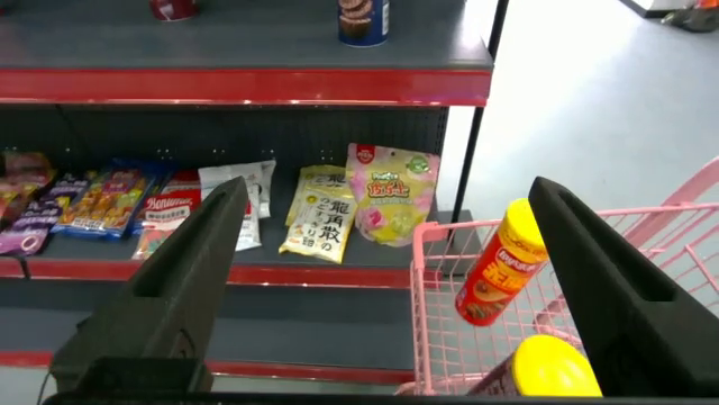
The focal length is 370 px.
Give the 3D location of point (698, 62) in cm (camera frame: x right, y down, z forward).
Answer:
(230.9, -97.9, 255.6)

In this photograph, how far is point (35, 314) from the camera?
3.587 feet

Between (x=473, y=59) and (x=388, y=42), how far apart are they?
0.370 ft

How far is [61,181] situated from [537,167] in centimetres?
185.3

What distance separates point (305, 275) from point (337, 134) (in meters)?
0.332

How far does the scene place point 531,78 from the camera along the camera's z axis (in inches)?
92.92

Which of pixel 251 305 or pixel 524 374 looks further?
pixel 251 305

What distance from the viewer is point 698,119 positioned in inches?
81.42

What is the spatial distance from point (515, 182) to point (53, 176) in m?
1.718

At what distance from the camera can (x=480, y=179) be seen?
177.3cm

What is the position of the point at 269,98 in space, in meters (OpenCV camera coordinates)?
(-0.112, -0.129, 0.447)

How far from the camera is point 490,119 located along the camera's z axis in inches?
81.87

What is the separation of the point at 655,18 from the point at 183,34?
3872 mm

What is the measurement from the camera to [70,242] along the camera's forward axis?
30.97 inches

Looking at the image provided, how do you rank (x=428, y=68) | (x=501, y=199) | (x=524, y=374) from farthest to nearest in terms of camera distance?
(x=501, y=199) > (x=428, y=68) > (x=524, y=374)

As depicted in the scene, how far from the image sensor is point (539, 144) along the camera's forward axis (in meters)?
1.937

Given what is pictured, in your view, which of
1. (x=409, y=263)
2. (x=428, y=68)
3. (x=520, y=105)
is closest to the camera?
(x=428, y=68)

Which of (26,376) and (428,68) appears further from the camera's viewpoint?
(26,376)

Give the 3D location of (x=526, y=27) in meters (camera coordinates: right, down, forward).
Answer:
(1.280, -1.375, 2.862)

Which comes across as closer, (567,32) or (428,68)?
(428,68)

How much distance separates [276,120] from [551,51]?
251.6 centimetres

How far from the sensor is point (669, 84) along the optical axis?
7.634ft

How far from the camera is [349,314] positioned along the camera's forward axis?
1.079 m
